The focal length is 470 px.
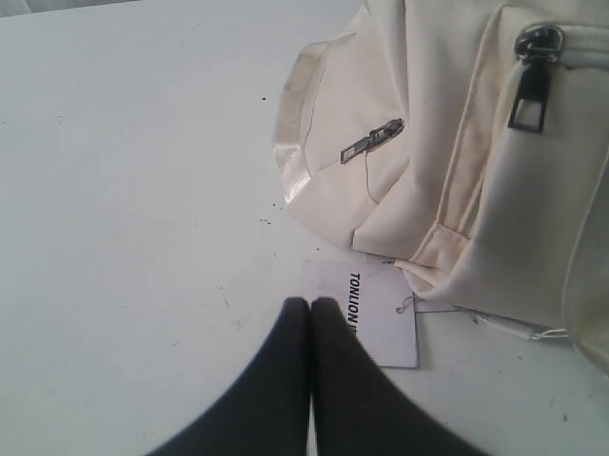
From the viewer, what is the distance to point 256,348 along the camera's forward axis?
0.234 meters

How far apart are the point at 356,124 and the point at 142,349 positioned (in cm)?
16.3

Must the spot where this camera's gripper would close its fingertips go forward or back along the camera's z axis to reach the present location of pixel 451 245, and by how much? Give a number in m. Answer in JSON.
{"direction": "forward", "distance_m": 0.077}

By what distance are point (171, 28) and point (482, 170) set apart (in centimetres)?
49.2

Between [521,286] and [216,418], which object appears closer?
[216,418]

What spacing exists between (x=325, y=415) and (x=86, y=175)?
33.4 centimetres

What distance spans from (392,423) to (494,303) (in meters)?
0.150

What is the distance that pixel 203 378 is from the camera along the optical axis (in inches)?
8.87

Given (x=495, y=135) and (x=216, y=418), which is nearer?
(x=216, y=418)

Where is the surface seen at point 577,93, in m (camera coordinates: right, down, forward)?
(0.080, -0.033, 0.137)

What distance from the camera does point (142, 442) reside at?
0.677 ft

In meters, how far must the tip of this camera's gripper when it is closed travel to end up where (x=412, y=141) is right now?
0.098

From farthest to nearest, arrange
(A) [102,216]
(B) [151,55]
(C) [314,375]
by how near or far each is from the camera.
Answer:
(B) [151,55]
(A) [102,216]
(C) [314,375]

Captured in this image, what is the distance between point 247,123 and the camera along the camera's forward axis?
388 mm

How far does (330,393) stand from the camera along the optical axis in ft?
0.247

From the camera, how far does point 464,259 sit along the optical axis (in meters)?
0.182

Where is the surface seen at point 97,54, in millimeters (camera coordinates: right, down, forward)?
(-227, -168, 523)

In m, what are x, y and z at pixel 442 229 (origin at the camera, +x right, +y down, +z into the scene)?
(0.058, 0.010, 0.197)

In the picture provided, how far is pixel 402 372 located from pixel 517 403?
49 mm

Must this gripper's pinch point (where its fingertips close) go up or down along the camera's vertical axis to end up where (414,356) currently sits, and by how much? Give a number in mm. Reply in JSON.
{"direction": "down", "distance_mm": 39}

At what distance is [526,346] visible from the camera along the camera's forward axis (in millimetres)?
222

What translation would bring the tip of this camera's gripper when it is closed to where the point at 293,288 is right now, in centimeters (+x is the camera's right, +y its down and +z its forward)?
(-0.7, 1.3, 13.9)

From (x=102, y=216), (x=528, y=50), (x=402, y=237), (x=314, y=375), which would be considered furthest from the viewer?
(x=102, y=216)

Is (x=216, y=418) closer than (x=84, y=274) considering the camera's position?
Yes

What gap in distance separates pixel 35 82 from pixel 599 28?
1.668ft

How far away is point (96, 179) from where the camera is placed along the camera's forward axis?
351 millimetres

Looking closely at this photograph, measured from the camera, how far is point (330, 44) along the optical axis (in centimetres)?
35.2
